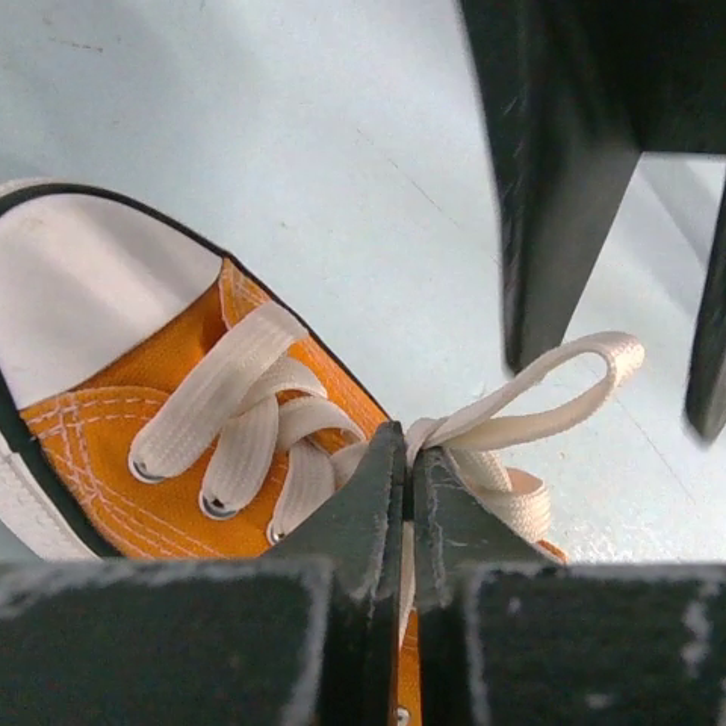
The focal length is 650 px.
how much left or right till im lined up with the shoe at x=102, y=424
=> Left: 6.3 centimetres
